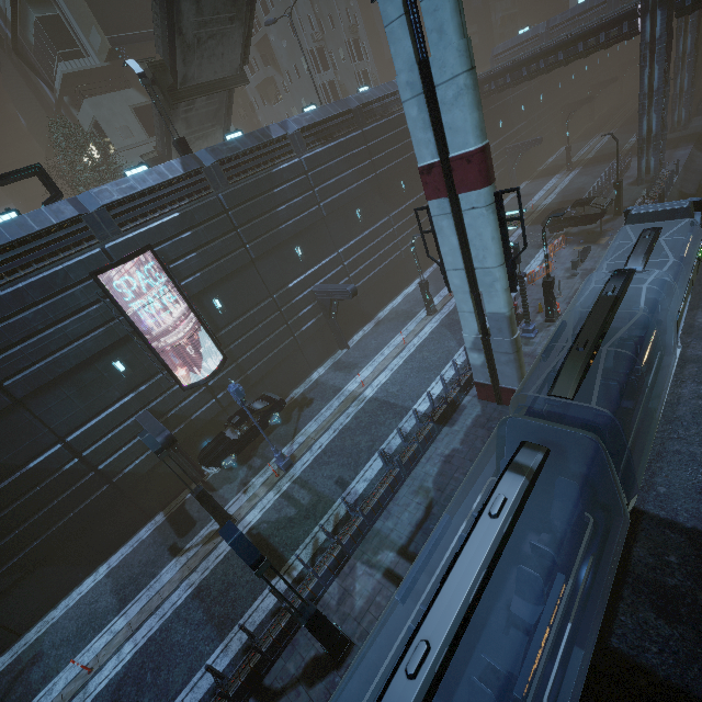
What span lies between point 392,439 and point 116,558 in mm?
14139

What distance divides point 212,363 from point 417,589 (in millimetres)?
14135

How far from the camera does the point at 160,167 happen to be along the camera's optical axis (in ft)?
55.7

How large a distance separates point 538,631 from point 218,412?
17.6 metres

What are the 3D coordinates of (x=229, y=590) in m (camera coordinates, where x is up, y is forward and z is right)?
(-8.90, 13.03, -4.50)

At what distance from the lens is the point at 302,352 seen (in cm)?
2320

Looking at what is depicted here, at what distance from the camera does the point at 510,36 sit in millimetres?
57219

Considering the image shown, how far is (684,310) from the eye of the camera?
13539 millimetres

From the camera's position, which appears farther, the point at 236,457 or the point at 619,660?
the point at 236,457

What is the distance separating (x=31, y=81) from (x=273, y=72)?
2394cm

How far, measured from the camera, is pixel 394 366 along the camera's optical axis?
2081cm

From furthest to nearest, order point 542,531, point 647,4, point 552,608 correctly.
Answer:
point 647,4 → point 542,531 → point 552,608

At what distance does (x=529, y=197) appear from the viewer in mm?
36562

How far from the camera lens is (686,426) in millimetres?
12789

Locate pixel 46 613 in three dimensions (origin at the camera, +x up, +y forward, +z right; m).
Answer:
(-11.54, 15.41, -13.37)

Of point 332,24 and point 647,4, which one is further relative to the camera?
point 332,24

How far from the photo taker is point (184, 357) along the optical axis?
59.9 ft

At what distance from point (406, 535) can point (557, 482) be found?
21.0 feet

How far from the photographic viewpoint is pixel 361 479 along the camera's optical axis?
1493 centimetres

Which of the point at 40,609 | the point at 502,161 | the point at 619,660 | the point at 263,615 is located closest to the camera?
the point at 619,660

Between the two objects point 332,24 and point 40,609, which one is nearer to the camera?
point 40,609

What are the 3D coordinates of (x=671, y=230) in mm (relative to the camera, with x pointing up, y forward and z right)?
(4617, 13492, 12333)

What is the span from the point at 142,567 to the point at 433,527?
13.0 m
